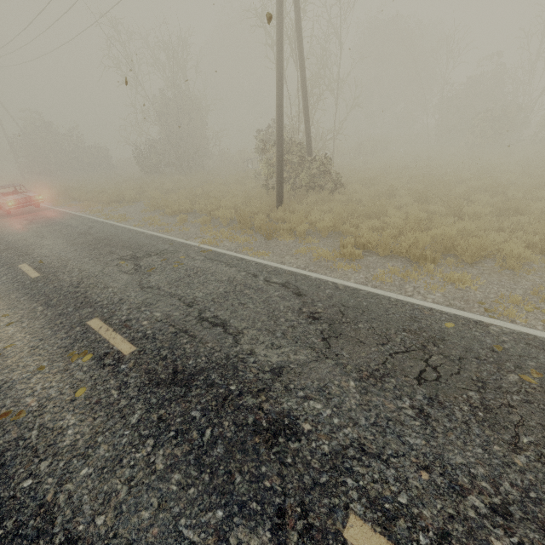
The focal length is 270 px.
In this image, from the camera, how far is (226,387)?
11.2 feet

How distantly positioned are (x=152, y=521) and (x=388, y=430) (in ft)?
7.55

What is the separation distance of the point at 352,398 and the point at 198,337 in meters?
2.44

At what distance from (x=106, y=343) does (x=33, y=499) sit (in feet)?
7.04

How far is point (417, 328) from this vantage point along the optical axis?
4.16 metres

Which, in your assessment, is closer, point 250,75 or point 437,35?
point 437,35

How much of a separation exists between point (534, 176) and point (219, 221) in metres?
13.7

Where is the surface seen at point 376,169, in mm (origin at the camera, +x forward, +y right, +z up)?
(16078, 6155, 6105)

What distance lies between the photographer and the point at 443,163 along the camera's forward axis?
17.3 m

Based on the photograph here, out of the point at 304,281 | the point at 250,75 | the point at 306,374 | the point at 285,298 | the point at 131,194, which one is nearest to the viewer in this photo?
the point at 306,374

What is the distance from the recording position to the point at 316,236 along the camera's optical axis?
8.55m

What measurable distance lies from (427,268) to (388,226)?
2581mm

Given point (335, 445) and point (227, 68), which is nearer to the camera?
point (335, 445)

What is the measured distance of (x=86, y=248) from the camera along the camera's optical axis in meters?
8.73

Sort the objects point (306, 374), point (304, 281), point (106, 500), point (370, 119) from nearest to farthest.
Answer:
point (106, 500)
point (306, 374)
point (304, 281)
point (370, 119)

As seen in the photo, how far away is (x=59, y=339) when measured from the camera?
4605 millimetres

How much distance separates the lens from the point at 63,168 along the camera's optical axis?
109ft

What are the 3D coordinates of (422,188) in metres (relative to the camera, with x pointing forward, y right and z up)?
(11.59, 6.39, 3.57)

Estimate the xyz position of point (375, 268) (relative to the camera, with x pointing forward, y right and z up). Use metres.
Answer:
(6.36, 2.40, 0.09)

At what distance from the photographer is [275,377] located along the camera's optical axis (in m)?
3.49

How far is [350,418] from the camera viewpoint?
115 inches

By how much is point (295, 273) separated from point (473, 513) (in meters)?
4.54

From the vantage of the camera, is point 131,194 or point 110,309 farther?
point 131,194
